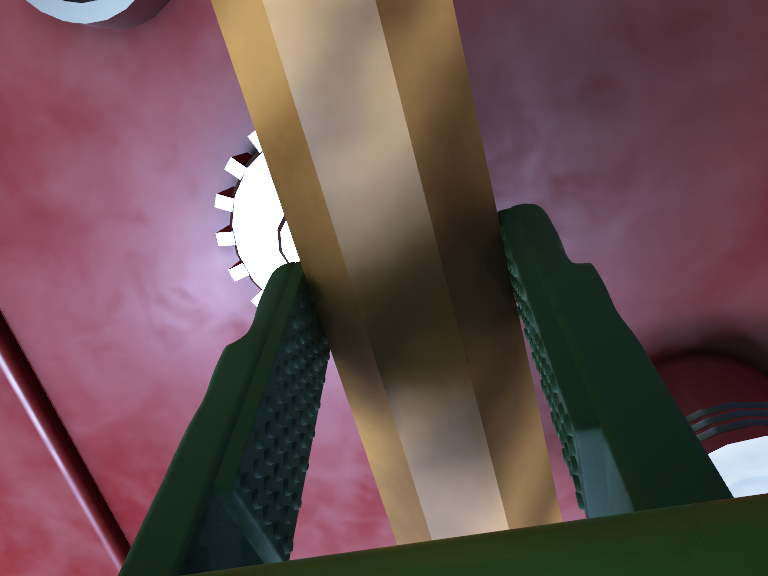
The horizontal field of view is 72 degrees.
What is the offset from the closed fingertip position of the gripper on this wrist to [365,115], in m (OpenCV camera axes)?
(-0.011, -0.024, -0.044)

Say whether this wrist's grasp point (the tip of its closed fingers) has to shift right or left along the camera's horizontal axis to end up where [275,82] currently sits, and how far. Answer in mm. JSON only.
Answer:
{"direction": "left", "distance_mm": 29}

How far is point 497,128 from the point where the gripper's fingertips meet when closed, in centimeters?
10.8

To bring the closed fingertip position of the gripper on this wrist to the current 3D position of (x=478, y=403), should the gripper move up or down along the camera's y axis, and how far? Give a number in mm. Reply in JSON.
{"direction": "down", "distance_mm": 36}

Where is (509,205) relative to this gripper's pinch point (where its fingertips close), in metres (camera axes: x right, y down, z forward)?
(0.049, -0.028, 0.092)

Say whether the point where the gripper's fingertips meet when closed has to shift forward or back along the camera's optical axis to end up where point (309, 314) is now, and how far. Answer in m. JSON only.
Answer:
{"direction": "back", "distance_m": 0.020}

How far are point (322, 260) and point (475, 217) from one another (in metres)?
0.04

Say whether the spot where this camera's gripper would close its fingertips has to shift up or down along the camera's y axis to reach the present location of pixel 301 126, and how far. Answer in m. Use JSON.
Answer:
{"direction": "up", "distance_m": 0.022}

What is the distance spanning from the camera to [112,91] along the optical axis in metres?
0.24

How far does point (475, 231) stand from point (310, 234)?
0.04 m

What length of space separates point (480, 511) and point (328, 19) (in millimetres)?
116

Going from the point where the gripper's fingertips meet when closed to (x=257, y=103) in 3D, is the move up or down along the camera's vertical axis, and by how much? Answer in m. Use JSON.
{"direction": "up", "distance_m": 0.030}

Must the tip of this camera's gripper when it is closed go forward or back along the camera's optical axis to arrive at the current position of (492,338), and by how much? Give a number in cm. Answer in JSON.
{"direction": "back", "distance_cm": 2.3}

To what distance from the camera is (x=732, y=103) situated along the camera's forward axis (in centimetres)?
21.4

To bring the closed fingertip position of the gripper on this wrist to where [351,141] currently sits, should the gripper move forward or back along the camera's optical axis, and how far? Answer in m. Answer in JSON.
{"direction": "back", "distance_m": 0.042}

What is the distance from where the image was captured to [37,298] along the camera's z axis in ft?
0.92

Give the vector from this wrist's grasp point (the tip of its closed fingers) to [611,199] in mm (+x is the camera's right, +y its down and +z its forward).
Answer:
(93, -29, 86)

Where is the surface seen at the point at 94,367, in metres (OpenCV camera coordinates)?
(-0.161, 0.044, 0.293)

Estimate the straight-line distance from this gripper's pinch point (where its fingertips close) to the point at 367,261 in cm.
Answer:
3.6

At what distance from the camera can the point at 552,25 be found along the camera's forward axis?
0.21 metres
